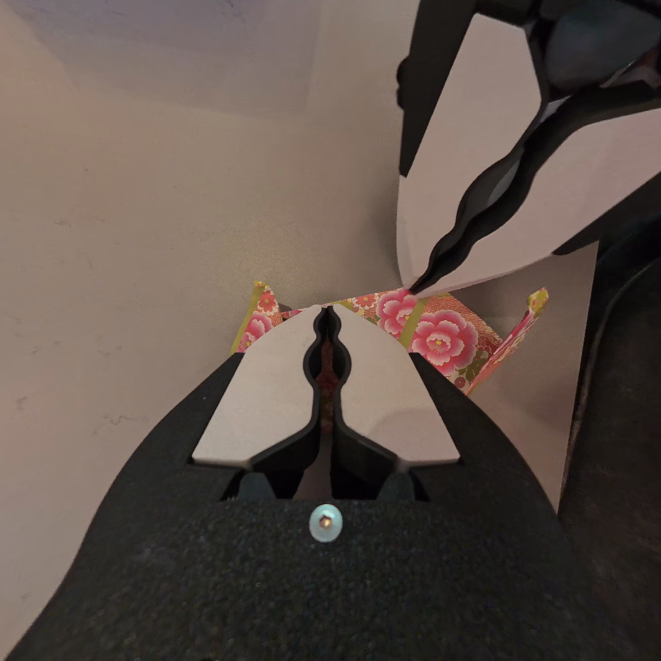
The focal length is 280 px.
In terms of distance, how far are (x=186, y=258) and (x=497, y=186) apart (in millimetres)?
172

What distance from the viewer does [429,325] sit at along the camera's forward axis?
143 mm

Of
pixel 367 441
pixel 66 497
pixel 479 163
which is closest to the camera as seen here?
pixel 367 441

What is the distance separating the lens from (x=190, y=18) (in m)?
0.168

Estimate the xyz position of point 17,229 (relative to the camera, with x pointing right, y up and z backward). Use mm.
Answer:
(-179, 58, -158)

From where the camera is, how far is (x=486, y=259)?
0.107 metres

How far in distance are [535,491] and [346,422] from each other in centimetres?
4.2

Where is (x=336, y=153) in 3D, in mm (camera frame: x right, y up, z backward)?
(3, 99, -155)

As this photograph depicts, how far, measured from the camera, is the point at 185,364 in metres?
0.147

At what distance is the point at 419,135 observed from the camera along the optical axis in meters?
0.089

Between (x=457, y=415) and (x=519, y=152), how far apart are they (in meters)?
0.149

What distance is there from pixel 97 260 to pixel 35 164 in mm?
73

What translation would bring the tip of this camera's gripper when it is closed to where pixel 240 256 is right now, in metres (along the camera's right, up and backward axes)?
(-0.048, 0.031, -0.009)

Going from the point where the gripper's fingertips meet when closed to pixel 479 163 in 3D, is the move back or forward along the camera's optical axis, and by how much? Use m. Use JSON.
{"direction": "back", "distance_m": 0.055}

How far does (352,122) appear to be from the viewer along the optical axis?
6.18 inches

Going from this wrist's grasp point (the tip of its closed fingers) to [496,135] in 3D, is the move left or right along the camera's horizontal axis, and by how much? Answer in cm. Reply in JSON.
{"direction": "right", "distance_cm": 5.0}

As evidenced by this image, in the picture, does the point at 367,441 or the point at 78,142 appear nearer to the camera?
the point at 367,441

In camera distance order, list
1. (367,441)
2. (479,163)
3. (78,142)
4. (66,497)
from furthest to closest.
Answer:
(78,142), (66,497), (479,163), (367,441)

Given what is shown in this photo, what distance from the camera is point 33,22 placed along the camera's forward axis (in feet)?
0.565

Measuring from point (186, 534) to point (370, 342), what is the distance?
7.3 centimetres

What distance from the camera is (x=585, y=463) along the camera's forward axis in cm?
16.4

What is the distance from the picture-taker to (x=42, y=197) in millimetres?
160

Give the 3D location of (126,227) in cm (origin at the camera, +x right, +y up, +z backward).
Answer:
(-11.5, 5.8, -15.6)

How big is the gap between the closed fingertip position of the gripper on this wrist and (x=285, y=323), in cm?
3.7

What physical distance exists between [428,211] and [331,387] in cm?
9.1

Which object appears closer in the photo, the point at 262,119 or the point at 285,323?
the point at 285,323
